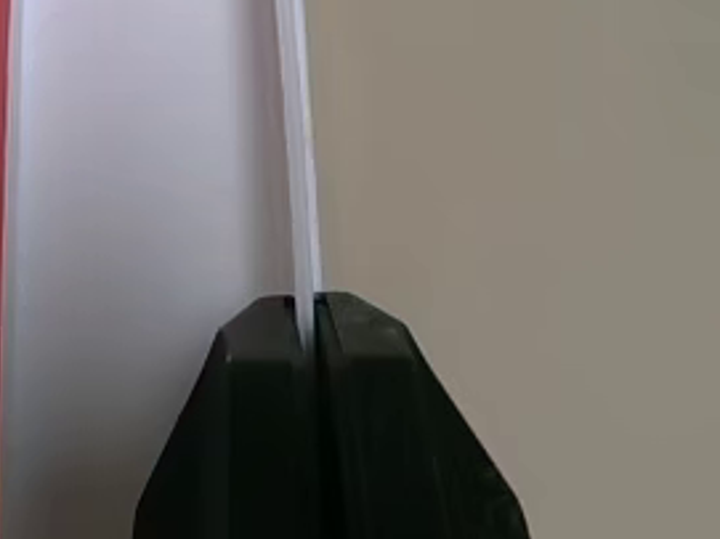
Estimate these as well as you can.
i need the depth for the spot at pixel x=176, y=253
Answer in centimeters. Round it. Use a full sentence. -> Along the camera's viewing axis, the spot at pixel x=176, y=253 is 14 cm out.
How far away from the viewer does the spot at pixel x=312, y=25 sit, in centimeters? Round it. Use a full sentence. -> The distance from the camera to the spot at pixel x=312, y=25 is 15 cm.
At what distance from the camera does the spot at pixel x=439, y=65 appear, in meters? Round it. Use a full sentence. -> The camera sees the spot at pixel x=439, y=65 at a depth of 0.15 m.
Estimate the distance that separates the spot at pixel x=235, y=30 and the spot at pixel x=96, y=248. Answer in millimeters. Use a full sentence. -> The straight-line distance between the spot at pixel x=235, y=30 and the spot at pixel x=96, y=248 is 36 mm.
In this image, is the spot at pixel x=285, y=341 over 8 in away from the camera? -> no
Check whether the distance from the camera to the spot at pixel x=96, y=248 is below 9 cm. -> no
